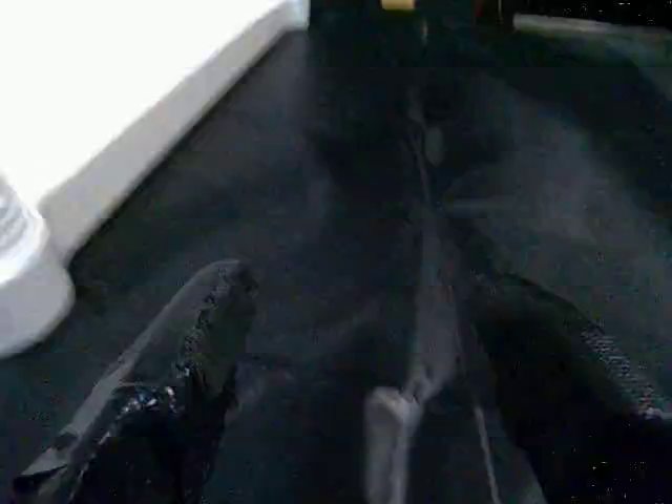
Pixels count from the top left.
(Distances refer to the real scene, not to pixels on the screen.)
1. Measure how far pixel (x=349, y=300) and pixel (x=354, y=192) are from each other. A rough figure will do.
3 inches
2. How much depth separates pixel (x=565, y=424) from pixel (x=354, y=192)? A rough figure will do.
8 inches
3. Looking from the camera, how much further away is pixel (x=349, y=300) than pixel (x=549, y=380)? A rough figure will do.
5 inches
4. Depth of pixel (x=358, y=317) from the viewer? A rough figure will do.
8 inches
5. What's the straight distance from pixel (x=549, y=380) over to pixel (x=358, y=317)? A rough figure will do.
5 inches
